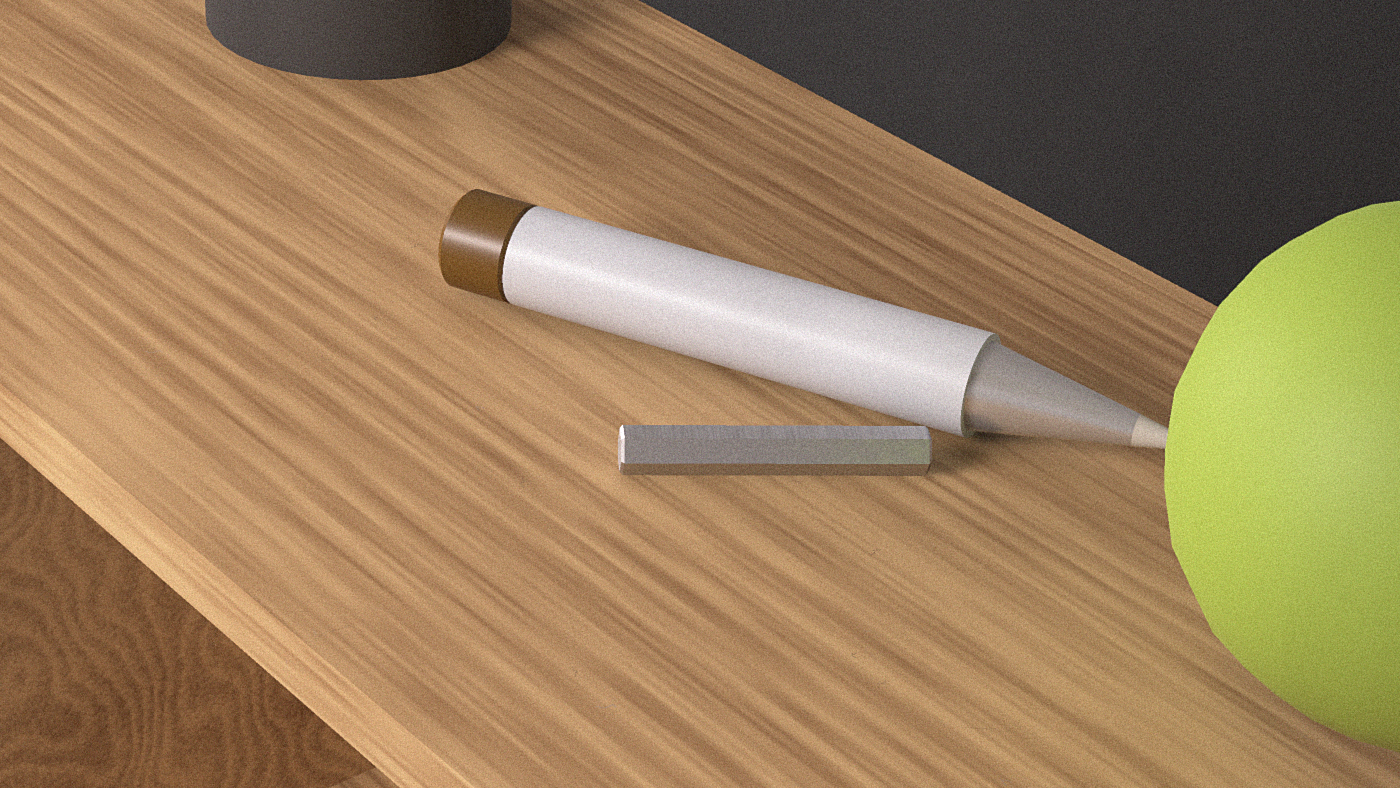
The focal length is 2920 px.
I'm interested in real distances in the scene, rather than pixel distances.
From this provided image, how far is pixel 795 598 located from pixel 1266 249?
658 millimetres

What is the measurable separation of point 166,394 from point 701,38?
0.169m

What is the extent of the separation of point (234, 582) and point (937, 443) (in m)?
0.112

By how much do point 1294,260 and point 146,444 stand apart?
0.563ft

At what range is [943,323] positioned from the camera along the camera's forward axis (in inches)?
17.60

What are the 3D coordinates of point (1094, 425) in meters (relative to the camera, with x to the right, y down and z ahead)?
(0.059, 0.005, 0.438)

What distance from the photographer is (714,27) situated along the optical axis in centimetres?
110.6

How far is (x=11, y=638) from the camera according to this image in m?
0.661

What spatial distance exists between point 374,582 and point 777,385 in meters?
0.084

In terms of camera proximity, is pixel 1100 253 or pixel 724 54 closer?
pixel 1100 253

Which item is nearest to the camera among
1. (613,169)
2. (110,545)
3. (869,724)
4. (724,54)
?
(869,724)

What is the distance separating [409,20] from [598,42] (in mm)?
43

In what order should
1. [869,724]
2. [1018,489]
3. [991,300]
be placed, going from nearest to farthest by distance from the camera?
1. [869,724]
2. [1018,489]
3. [991,300]

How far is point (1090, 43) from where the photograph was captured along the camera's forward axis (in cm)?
103.4

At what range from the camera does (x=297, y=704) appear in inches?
28.79

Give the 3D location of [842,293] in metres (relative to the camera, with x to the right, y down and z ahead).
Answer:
(0.022, -0.016, 0.454)

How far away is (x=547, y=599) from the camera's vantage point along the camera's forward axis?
406 mm

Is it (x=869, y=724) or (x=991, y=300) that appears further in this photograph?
(x=991, y=300)

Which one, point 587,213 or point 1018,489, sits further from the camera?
point 587,213

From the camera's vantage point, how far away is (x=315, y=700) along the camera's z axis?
0.396m

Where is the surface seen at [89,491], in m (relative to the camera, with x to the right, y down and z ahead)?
(-0.091, 0.014, 0.433)

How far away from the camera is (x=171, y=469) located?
16.89 inches

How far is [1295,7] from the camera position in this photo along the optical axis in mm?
991
